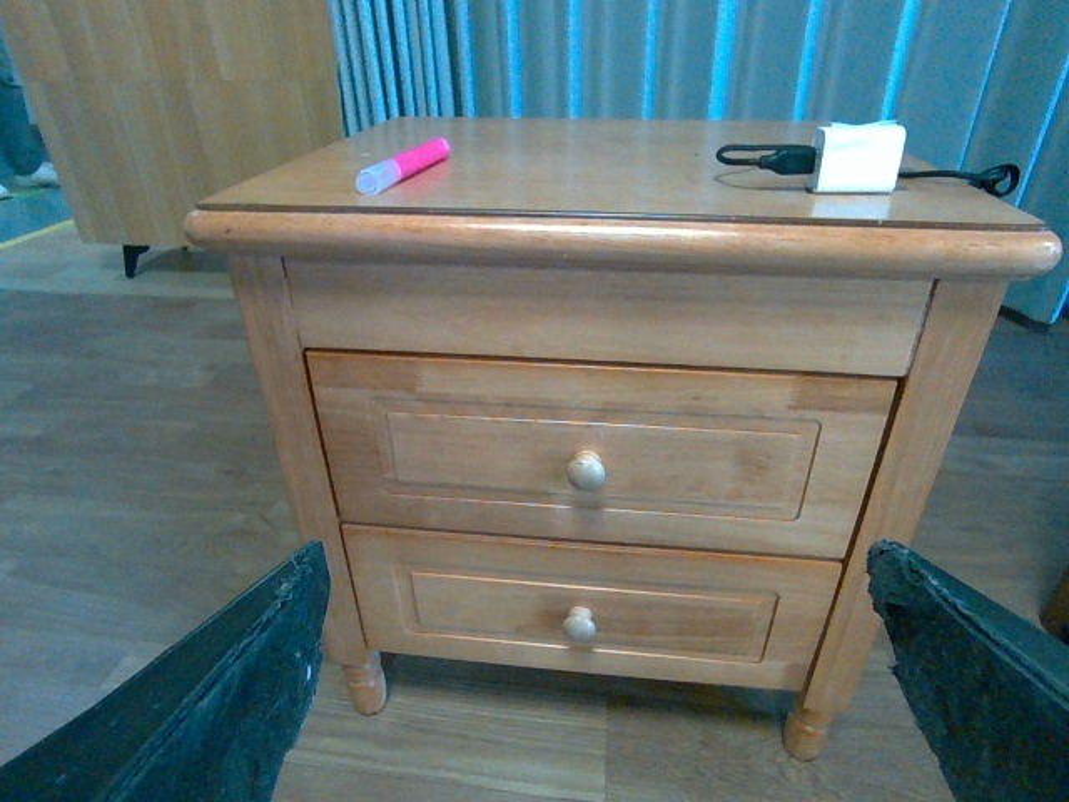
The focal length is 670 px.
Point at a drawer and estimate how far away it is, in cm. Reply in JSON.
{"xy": [695, 617], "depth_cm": 52.2}
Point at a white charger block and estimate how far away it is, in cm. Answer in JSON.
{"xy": [859, 157], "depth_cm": 39.8}
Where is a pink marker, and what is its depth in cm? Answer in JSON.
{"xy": [379, 176], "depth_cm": 41.3}
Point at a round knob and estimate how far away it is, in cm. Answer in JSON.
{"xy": [585, 468], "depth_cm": 43.6}
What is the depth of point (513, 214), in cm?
37.1
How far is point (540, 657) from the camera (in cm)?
57.3
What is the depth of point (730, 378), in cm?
40.8
